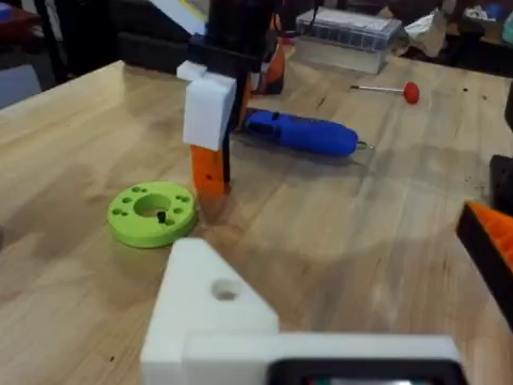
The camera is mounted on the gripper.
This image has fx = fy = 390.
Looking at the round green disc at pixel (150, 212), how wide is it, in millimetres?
It's about 87 millimetres across.
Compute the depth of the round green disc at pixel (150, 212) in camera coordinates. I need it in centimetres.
About 42.2 centimetres from the camera.
